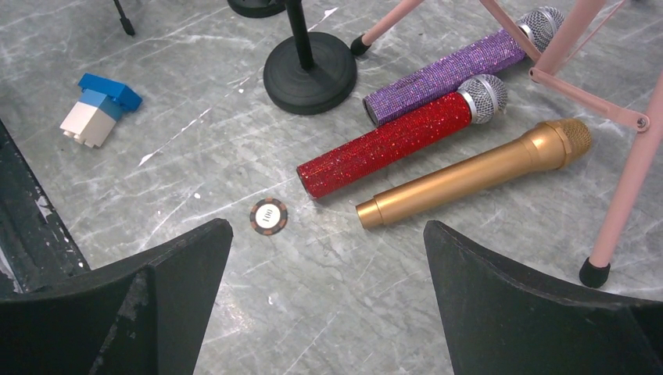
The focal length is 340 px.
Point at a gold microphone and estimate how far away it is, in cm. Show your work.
Position in the image: (553, 144)
Opposite edges: (355, 208), (590, 132)
Size in the image = sqrt((590 - 355)**2 + (208 - 132)**2) = 247 px
Physical size ~ 23.1 cm
Depth = focal length * physical size / size in the image = 340 * 23.1 / 247 = 31.8 cm
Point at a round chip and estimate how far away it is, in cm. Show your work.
Position in the image: (268, 216)
Opposite edges: (255, 230), (282, 203)
Size in the image = sqrt((282 - 255)**2 + (230 - 203)**2) = 38 px
Physical size ~ 4.0 cm
Depth = focal length * physical size / size in the image = 340 * 4.0 / 38 = 35.8 cm
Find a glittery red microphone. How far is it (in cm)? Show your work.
Position in the image: (471, 105)
Opposite edges: (305, 188), (504, 86)
Size in the image = sqrt((504 - 305)**2 + (188 - 86)**2) = 224 px
Physical size ~ 22.2 cm
Depth = focal length * physical size / size in the image = 340 * 22.2 / 224 = 33.7 cm
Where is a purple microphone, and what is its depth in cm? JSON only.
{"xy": [493, 52], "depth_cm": 36.5}
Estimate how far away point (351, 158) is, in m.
0.337
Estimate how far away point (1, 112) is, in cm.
45.3
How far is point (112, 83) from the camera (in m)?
0.409
